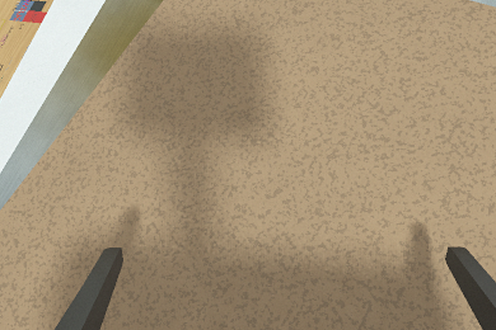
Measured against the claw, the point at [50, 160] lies left.
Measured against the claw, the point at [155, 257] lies left.
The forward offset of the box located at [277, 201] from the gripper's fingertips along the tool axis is 1.5 inches.
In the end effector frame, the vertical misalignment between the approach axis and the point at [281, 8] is 2.0 inches up.
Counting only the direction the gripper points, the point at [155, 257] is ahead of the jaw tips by 1.1 inches.
